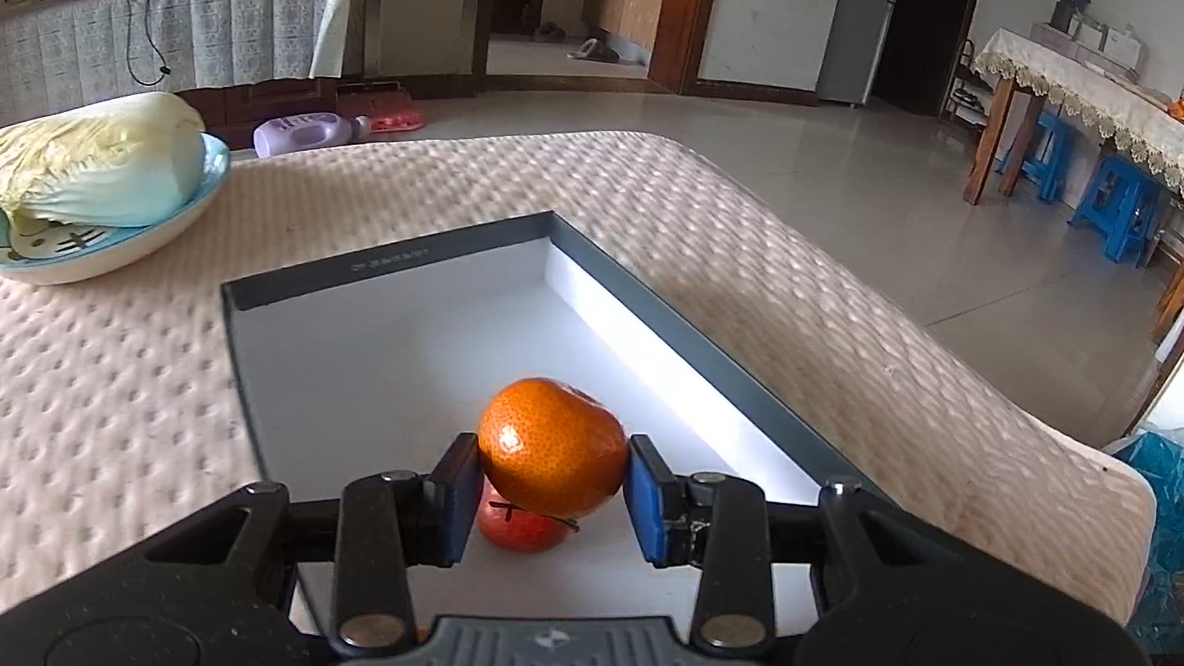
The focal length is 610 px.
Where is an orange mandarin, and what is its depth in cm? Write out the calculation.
Position in the image: (553, 448)
Opposite edges: (481, 415), (620, 485)
Apparent size = sqrt((620 - 481)^2 + (485 - 415)^2) = 156 px
True size ≈ 3.6 cm
Distance from the camera = focal length * true size / apparent size = 610 * 3.6 / 156 = 14.1 cm
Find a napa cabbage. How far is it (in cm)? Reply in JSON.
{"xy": [87, 162], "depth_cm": 28.0}
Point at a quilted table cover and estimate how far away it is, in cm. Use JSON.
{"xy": [66, 416], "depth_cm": 20.9}
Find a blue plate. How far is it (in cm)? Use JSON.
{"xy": [95, 248], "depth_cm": 26.8}
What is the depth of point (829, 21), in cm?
265.0
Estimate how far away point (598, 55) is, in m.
2.947
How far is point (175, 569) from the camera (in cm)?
6.3
